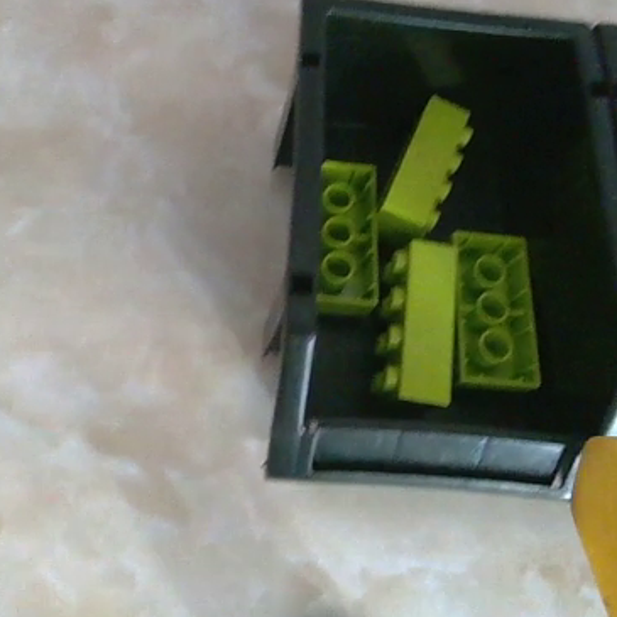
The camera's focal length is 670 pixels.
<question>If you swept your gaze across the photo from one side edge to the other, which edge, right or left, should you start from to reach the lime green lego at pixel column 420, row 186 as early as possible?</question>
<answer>Right</answer>
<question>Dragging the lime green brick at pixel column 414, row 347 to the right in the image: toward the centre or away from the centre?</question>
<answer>Away from the centre</answer>
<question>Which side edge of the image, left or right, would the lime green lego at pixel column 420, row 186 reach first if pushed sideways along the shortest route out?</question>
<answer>Right</answer>
